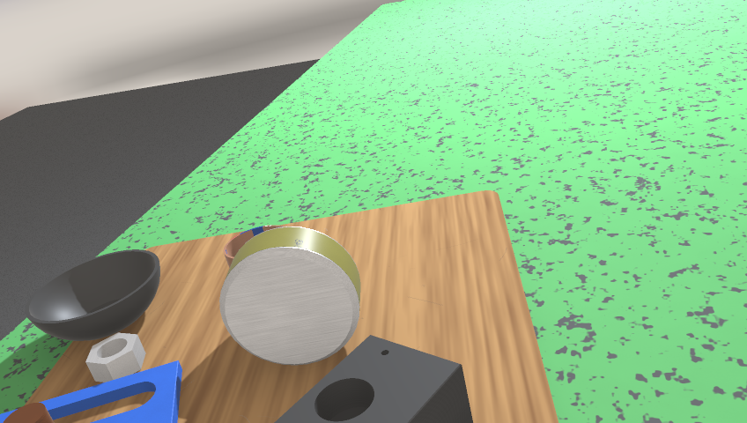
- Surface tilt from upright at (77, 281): 23 degrees
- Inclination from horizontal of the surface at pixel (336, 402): 90 degrees
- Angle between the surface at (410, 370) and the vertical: 90 degrees
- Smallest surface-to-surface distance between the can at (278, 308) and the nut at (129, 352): 8.0 centimetres
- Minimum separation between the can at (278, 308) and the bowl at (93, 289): 9.6 centimetres
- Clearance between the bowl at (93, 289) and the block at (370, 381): 21.6 centimetres
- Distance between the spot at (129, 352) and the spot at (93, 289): 12.7 centimetres
